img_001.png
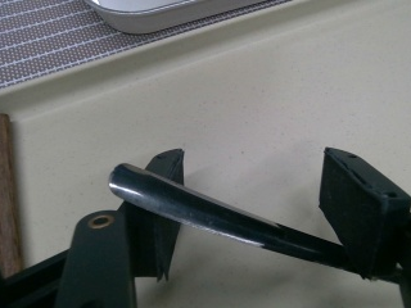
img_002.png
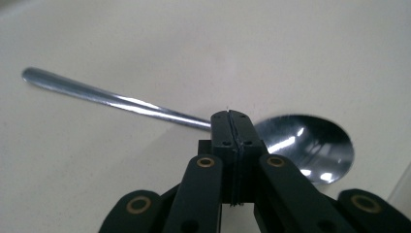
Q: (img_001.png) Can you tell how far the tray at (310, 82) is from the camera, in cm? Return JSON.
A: {"answer_cm": 13.9}
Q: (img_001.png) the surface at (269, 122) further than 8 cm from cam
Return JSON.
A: {"answer": true}
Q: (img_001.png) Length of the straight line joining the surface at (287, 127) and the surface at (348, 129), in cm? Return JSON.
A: {"answer_cm": 2.9}
